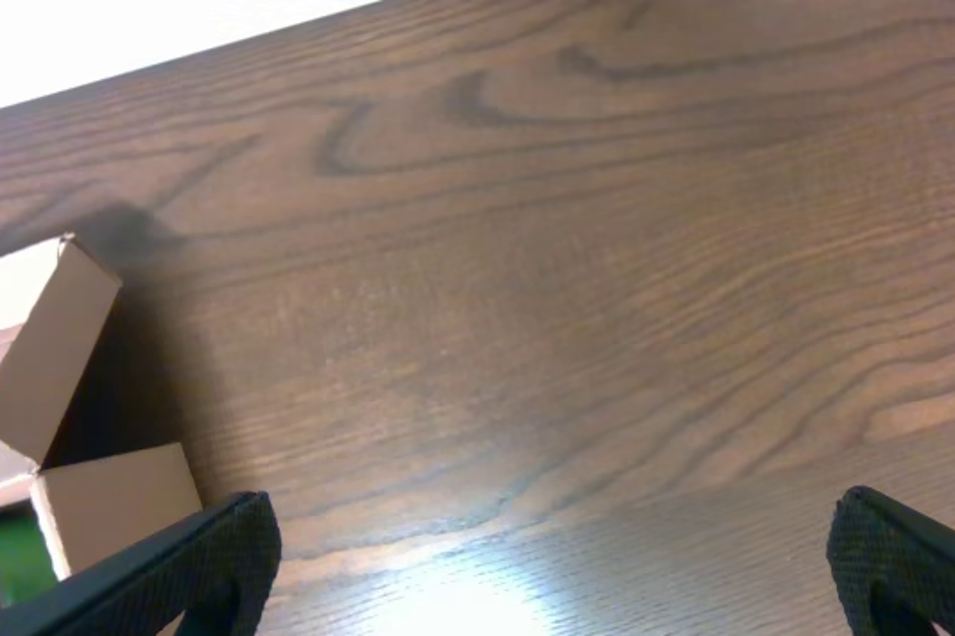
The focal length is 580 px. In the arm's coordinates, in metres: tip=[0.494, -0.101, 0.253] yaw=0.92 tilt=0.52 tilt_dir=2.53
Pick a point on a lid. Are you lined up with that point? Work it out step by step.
Lid: pixel (47, 287)
Spot straight below the gripper: (562, 418)
Offset right in the picture ≈ -0.273 m
Offset up in the picture ≈ 0.070 m
Picture right, in the arm's axes = (cos(yaw), sin(yaw)) = (cos(0.92), sin(0.92)) = (0.606, 0.796)
Picture up, in the arm's axes = (-sin(yaw), cos(yaw)) = (-0.796, 0.606)
Move = offset right · picture right + offset up · picture up = -0.273 · (0.606, 0.796) + 0.070 · (-0.796, 0.606) = (-0.221, -0.175) m
Goal = tip + move = (0.494, -0.101) + (-0.221, -0.175) = (0.273, -0.276) m
Distance to move = √((-0.221)² + (-0.175)²) = 0.282 m
Lined up (within 0.02 m)? 0.282 ≥ 0.02, so no
